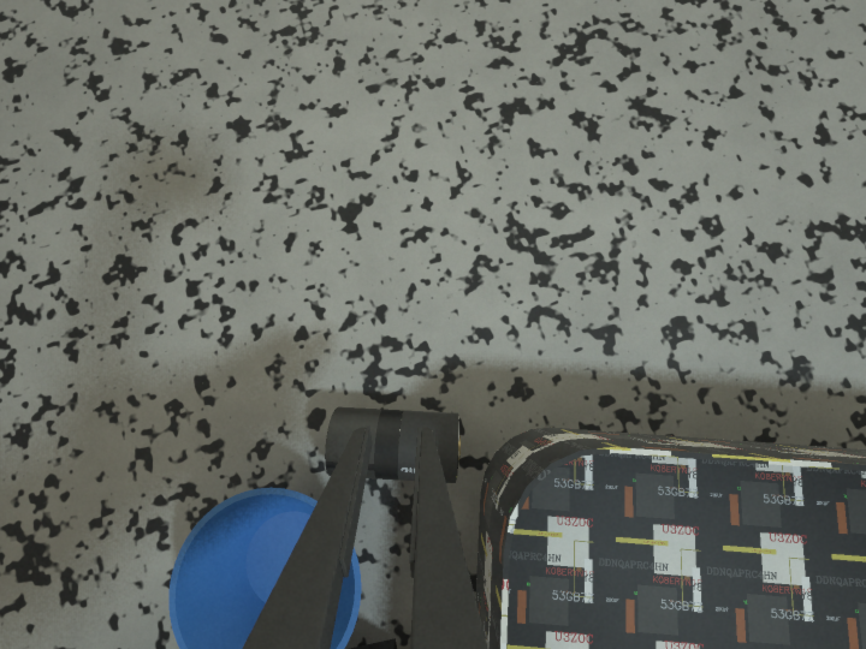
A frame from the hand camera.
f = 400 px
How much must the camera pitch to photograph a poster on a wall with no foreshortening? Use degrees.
80 deg.
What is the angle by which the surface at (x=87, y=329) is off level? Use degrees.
0 deg.
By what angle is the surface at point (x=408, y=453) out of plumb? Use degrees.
83 deg.
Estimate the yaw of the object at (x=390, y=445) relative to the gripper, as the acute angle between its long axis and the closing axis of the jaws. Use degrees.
3 deg.
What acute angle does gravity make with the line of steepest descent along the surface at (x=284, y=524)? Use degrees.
90 deg.
